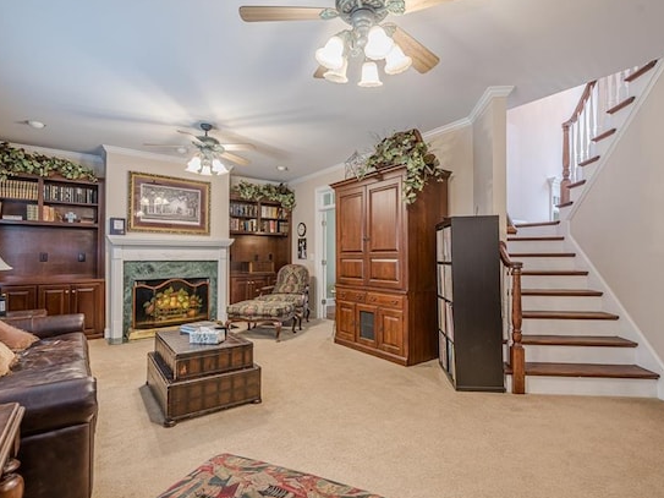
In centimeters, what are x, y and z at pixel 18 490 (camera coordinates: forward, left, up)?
(122, 104, -80)

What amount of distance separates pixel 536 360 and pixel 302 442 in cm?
222

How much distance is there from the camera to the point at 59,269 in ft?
17.1

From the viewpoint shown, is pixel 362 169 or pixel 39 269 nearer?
pixel 362 169

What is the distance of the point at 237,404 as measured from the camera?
2698 mm

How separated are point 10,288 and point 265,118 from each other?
12.1 ft

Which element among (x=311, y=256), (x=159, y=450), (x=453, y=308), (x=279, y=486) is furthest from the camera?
(x=311, y=256)

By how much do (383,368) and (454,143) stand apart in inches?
108

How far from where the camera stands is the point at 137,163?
17.3 ft

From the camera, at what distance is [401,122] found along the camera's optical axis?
4.12 meters

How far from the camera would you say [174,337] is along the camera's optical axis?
119 inches

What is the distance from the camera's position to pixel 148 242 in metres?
5.22

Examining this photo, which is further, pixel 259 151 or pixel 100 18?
pixel 259 151

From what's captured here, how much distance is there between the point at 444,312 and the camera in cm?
346

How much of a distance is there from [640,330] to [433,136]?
2.94 m

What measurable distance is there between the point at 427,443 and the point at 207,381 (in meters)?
1.56

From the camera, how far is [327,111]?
12.5 ft

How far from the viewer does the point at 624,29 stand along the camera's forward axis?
7.76 ft

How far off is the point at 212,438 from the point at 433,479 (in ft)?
4.44

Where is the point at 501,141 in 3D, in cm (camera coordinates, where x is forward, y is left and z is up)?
(332, -163, 103)

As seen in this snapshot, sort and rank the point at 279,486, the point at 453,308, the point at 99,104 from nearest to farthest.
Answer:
the point at 279,486 < the point at 453,308 < the point at 99,104

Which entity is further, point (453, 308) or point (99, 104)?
point (99, 104)

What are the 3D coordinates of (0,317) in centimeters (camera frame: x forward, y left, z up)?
(327, 294, -61)
